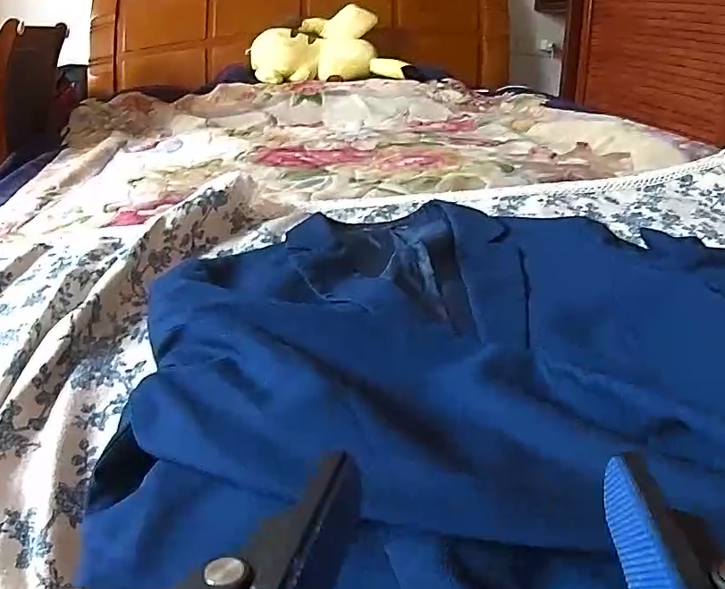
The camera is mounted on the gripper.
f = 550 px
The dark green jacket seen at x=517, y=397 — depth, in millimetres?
I don't see any dark green jacket in this image.
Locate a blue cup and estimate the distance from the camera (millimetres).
The camera can't see the blue cup from here.
Where along the depth axis is the surface at x=286, y=337, counting from the camera, in millimetres?
328 mm
What is the depth value of the blue jacket seen at x=492, y=372, in millimetres?
311 mm
Could you tell me how far apart the surface at x=665, y=448 and the surface at x=28, y=176 really are, in millimetres?
1130 mm
